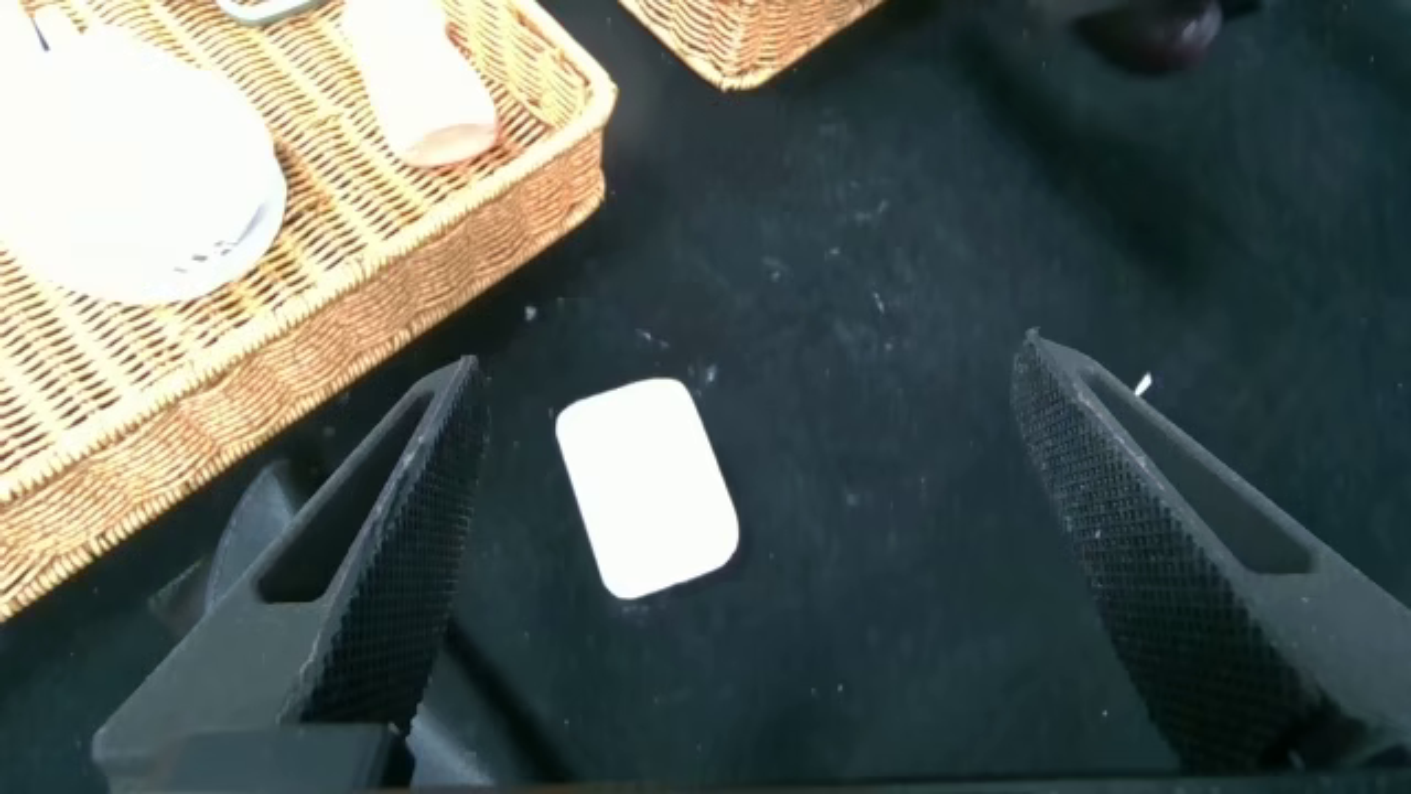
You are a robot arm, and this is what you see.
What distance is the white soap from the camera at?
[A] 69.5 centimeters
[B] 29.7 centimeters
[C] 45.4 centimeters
[B] 29.7 centimeters
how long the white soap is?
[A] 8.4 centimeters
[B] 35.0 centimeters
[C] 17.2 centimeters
[A] 8.4 centimeters
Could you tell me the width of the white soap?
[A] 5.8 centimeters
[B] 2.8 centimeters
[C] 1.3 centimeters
[A] 5.8 centimeters
